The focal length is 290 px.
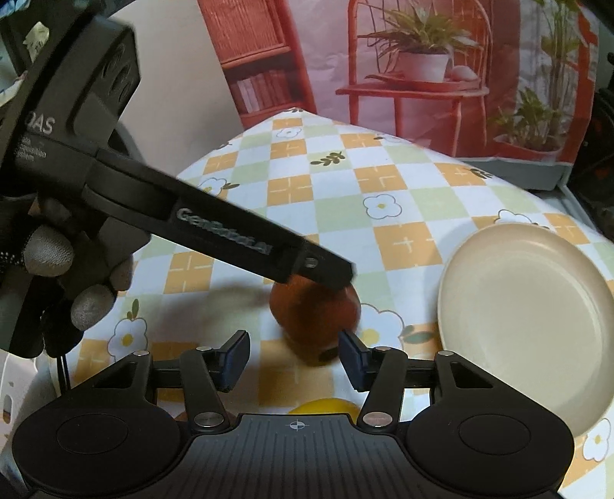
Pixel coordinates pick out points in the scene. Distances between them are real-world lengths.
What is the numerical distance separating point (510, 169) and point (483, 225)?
2.698ft

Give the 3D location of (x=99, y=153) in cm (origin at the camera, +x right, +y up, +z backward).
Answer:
(-6.5, 3.9, -7.4)

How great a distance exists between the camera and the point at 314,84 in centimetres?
62.8

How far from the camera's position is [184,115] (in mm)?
970

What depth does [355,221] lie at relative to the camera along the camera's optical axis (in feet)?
0.93

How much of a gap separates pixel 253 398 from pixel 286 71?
2.357 ft

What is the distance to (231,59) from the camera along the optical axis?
0.57 metres

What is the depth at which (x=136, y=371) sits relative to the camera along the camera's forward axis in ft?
0.25

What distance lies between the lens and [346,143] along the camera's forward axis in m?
0.39

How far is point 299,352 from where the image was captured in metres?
0.21

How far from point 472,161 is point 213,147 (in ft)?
3.26

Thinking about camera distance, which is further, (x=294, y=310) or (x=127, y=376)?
(x=294, y=310)

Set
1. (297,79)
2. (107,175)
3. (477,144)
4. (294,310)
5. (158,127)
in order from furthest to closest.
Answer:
(158,127), (477,144), (297,79), (294,310), (107,175)

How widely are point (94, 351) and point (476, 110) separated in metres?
1.01

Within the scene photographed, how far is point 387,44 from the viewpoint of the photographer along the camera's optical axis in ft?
1.71

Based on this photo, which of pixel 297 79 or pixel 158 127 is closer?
pixel 297 79

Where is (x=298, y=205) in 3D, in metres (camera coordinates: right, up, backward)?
(0.005, 0.071, -0.318)
